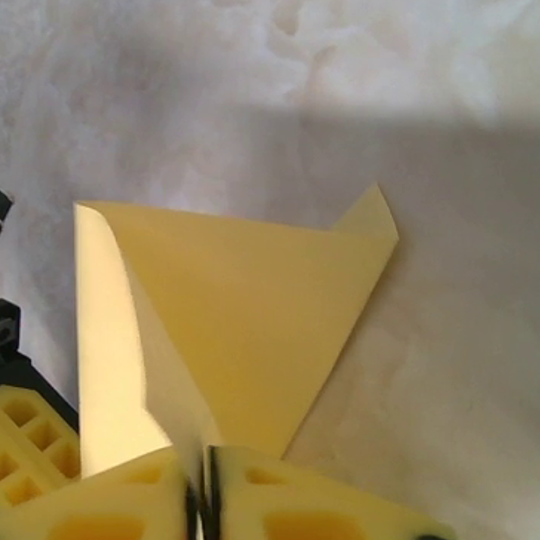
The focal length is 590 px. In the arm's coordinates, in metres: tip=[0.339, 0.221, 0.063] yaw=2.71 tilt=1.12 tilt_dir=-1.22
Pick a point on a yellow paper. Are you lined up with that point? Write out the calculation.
Yellow paper: at (217, 321)
Going straight down, the gripper lands at: (406, 455)
Gap right in the picture ≈ -0.027 m
Gap up in the picture ≈ 0.029 m
Picture right, in the arm's axes = (cos(yaw), sin(yaw)) = (cos(2.71), sin(2.71)) = (-0.908, 0.418)
Picture up, in the arm's axes = (-sin(yaw), cos(yaw)) = (-0.418, -0.908)
Move = gap right × picture right + gap up × picture up = -0.027 × (-0.908, 0.418) + 0.029 × (-0.418, -0.908) = (0.012, -0.038) m
New position = tip + move = (0.339, 0.221) + (0.012, -0.038) = (0.351, 0.183) m
Distance to move = √(0.012² + (-0.038)²) = 0.040 m
Lined up (within 0.02 m)? 0.040 ≥ 0.02, so no
